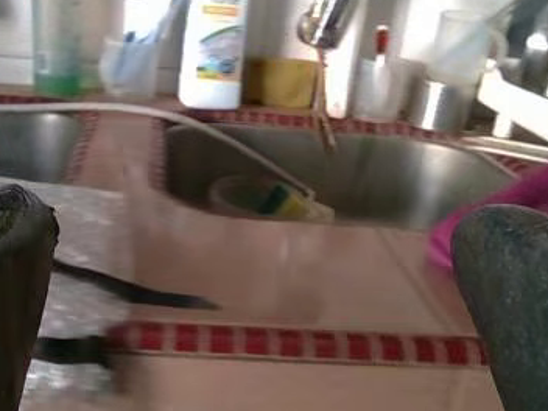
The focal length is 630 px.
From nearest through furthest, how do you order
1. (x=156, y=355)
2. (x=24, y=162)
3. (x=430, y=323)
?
1. (x=156, y=355)
2. (x=430, y=323)
3. (x=24, y=162)

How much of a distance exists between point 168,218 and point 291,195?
26.5cm

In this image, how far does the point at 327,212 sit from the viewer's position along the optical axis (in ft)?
2.772

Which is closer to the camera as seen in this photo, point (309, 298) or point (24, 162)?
point (309, 298)

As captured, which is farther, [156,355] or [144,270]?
[144,270]

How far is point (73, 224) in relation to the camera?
0.407 m

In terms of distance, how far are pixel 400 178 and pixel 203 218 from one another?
0.426 metres

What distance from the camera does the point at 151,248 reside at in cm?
43.3

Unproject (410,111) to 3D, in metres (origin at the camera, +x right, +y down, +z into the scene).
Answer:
(0.179, -0.127, 0.862)

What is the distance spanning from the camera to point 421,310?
0.412 meters

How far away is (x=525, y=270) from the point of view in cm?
8.8

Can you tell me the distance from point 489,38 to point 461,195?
20.0 centimetres

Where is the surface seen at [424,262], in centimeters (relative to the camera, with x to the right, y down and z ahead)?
(10.7, 4.1, 47.3)

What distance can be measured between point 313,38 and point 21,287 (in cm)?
76.7

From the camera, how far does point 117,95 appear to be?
776 millimetres

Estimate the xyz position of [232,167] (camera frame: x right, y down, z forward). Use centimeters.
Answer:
(-5.4, -4.9, 79.0)

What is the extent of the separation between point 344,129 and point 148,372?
548mm

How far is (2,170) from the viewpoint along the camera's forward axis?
761 mm

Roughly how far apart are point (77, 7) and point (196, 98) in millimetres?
188

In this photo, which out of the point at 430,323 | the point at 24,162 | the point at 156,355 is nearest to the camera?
the point at 156,355

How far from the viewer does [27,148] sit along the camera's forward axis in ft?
2.471

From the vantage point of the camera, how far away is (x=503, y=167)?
75.9cm
